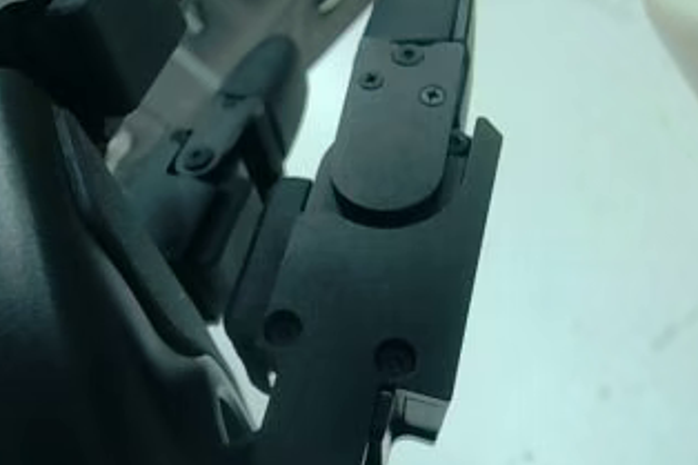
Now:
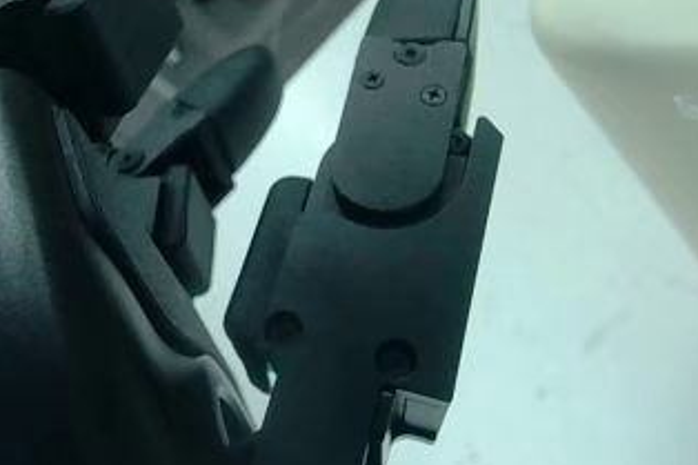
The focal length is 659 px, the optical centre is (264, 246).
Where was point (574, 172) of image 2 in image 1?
[639, 157]
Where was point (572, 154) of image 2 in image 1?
[636, 138]
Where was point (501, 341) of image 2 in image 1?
[556, 336]
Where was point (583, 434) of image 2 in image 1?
[648, 439]
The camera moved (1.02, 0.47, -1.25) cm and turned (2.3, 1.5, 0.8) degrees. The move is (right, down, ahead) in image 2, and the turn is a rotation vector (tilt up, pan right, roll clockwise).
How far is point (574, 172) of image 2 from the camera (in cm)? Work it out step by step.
Same point in image 1: (639, 157)
Lens distortion: small
Without the rotation = (639, 157) rotated by (-2.3, -1.5, -0.8) degrees = (614, 180)
Shift in x = 614 - 574 = 40 px
Pixels from centre = 614 - 264 = 350 px
Depth = (focal length * move right - pixels from centre * move ahead) / shift = (659 * 1.02 - 350 * (-1.25)) / 40 = (672.18 - (-437.5)) / 40 = 1109.68 / 40 = 27.7 cm
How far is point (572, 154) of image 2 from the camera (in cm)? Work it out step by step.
Same point in image 1: (636, 138)
Lens distortion: small
Without the rotation = (636, 138) rotated by (-2.3, -1.5, -0.8) degrees = (610, 161)
Shift in x = 610 - 572 = 38 px
Pixels from centre = 610 - 264 = 346 px
Depth = (focal length * move right - pixels from centre * move ahead) / shift = (659 * 1.02 - 346 * (-1.25)) / 38 = (672.18 - (-432.5)) / 38 = 1104.68 / 38 = 29.1 cm
